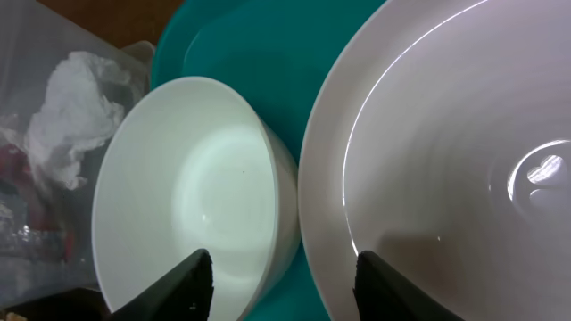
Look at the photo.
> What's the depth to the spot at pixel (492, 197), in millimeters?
109
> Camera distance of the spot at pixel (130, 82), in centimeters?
22.5
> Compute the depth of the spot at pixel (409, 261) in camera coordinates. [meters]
0.118
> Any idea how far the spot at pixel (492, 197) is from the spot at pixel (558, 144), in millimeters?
28
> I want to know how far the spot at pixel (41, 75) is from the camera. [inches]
8.9
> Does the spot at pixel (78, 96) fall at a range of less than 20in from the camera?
yep
